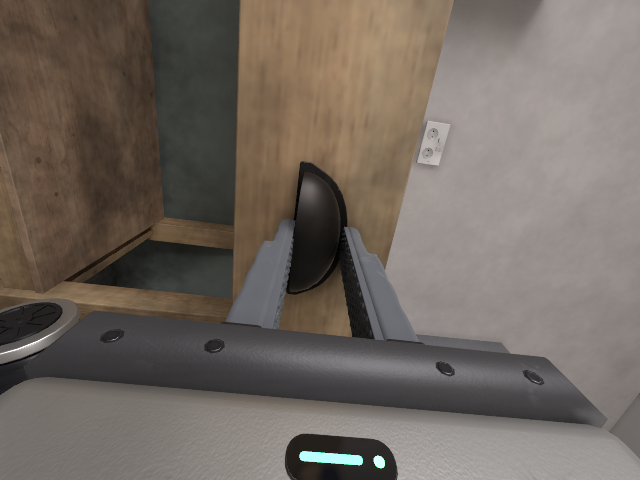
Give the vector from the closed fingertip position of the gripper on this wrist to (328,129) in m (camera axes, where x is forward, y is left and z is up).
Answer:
(-0.028, -0.007, 0.070)

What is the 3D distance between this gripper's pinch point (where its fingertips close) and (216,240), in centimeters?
90.5

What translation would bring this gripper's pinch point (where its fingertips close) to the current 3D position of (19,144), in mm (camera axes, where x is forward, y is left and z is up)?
(288, 530, 168)

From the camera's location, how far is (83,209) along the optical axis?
65.8cm

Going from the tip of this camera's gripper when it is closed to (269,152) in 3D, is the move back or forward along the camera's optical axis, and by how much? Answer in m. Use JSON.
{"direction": "back", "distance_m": 0.023}

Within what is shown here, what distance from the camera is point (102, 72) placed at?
0.67 meters

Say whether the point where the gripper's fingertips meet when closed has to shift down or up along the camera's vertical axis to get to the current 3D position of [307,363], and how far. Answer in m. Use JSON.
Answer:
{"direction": "down", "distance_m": 0.031}

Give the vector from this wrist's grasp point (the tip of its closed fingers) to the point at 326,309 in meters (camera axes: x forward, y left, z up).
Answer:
(0.025, -0.007, -0.059)

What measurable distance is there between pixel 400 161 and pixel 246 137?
10.3cm

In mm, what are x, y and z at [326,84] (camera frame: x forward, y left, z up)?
(171, -4, 95)

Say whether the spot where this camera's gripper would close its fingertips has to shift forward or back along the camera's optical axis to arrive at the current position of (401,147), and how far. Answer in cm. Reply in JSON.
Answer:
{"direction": "back", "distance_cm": 2.2}

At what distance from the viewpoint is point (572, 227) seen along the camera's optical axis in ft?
3.79

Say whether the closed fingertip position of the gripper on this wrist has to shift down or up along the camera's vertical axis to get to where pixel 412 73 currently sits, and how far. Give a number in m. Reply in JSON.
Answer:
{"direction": "up", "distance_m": 0.100}

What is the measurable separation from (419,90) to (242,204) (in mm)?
137

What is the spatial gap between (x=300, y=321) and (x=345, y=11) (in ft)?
0.71

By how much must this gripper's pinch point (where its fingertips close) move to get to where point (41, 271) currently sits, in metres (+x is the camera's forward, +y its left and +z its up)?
(0.360, 0.563, -0.065)

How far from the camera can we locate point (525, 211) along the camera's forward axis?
1125 mm

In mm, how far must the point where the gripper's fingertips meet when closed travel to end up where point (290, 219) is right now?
25

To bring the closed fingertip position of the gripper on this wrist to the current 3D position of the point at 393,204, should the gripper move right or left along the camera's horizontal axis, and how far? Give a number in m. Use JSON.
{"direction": "right", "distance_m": 0.054}

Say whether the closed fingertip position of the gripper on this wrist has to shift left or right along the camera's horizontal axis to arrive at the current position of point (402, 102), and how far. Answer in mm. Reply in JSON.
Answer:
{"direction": "right", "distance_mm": 53}
